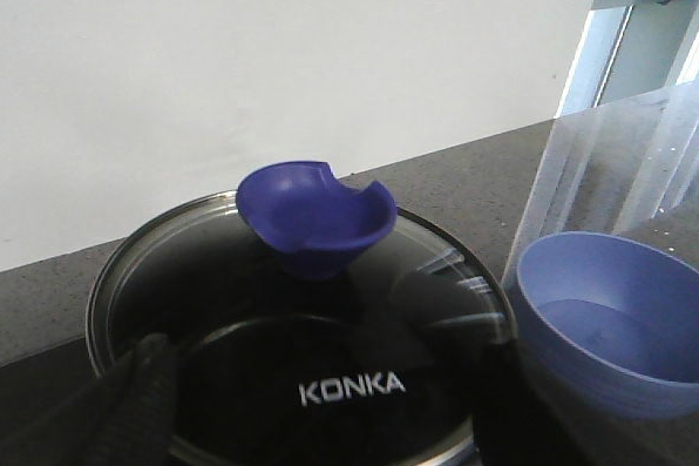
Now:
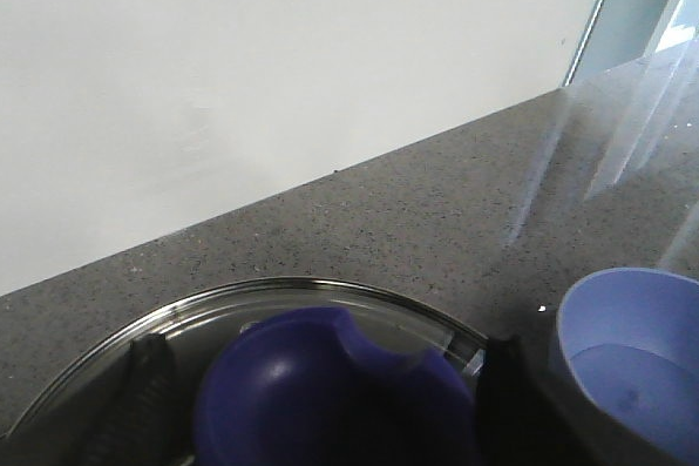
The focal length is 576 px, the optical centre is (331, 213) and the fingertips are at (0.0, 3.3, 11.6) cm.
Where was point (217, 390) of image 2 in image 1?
[248, 187]
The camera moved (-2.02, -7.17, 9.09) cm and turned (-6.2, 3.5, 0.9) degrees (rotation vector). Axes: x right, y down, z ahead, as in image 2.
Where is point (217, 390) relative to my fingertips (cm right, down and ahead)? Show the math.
Match in image 1: (248, 187)
Lens distortion: small
Without the rotation = (248, 187) rotated by (6.2, -3.5, -0.9) degrees = (210, 125)
Parallax in y = 125 − 390 = -265 px
Pixels from centre = 125 − 213 = -88 px
Depth = (focal length × move down − pixels from centre × move ahead) ÷ parallax = (576 × (-7.17) − (-88) × 9.09) ÷ (-265) = (-4129.92 − (-799.92)) ÷ (-265) = -3330 ÷ (-265) = 12.6 cm
Right of the camera = (x − centre x) × depth ÷ focal length = (217 − 331) × 12.6 ÷ 576 = -2.5 cm
Down from the camera = (y − centre y) × depth ÷ focal length = (390 − 213) × 12.6 ÷ 576 = 3.9 cm
From the fingertips = (right, down, depth) − fingertips = (-2.5, 3.9, 12.6) − (0.0, 3.3, 11.6) = (-2.5, 0.6, 1.0) cm
Between the fingers? maybe
